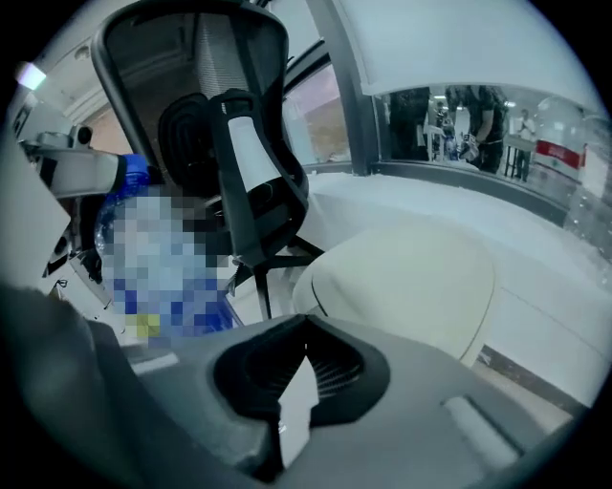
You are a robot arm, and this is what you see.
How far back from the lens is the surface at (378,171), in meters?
0.562 meters
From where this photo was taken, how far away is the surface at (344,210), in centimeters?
44.9 centimeters
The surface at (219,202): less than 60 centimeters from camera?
yes
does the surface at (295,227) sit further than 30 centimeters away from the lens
yes
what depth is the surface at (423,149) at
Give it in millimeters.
775 millimeters
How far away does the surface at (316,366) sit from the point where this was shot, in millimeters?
94 millimeters
